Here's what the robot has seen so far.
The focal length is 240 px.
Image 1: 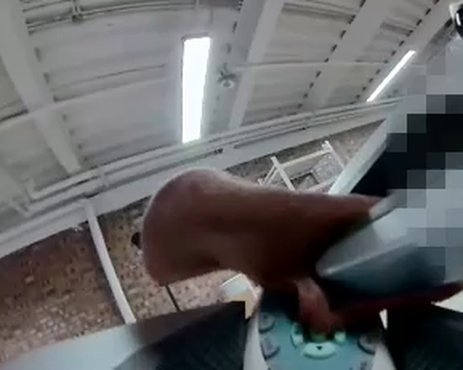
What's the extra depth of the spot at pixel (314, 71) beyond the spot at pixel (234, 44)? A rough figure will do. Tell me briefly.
The spot at pixel (314, 71) is 0.9 metres farther back.
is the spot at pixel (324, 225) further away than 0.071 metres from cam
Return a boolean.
True
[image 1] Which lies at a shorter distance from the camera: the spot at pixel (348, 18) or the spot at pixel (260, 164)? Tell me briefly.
I'd say the spot at pixel (348, 18).
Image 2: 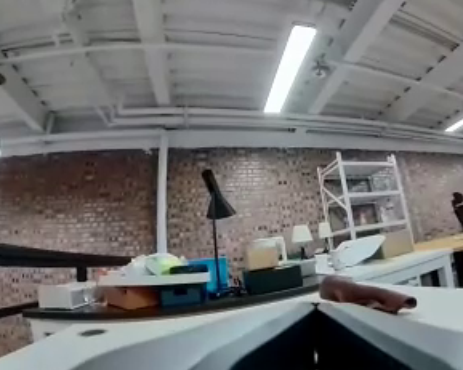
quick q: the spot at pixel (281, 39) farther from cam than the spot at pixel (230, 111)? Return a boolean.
False
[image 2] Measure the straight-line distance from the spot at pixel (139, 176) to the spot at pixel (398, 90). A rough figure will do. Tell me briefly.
Just about 3.8 metres.
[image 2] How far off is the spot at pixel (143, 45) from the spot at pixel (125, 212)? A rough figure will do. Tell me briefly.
About 2.0 metres apart.
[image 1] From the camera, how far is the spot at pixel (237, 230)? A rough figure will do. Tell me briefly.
Close to 0.1 metres.
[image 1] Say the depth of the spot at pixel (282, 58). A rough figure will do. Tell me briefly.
2.8 metres from the camera.
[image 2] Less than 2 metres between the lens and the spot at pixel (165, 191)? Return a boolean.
False
